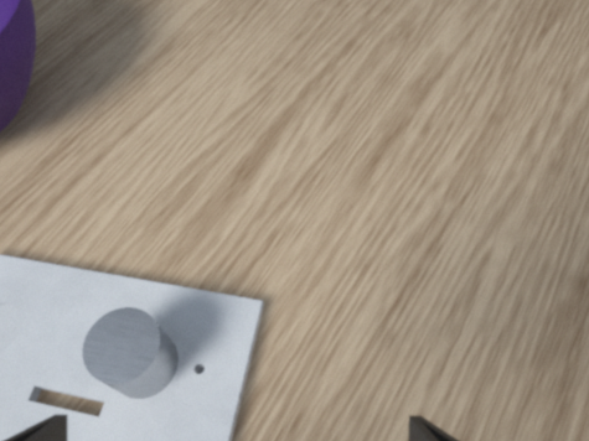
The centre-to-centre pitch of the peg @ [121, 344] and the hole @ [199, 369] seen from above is 3 cm.
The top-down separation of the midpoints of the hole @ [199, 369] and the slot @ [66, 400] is 7 cm.
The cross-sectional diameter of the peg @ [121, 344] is 4 cm.
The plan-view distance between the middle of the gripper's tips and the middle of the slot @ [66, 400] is 12 cm.
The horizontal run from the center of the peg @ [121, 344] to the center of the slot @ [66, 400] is 5 cm.
